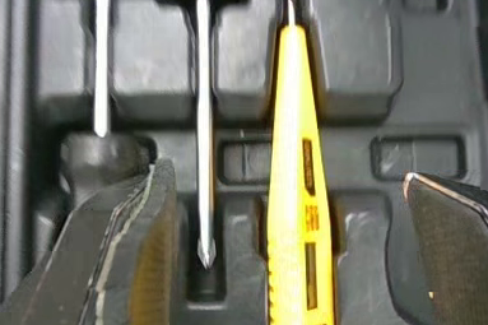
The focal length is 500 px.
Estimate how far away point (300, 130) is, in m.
0.133
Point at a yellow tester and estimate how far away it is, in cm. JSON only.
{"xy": [301, 284], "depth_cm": 12.7}
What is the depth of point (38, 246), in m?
0.121
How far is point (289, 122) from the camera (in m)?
0.132
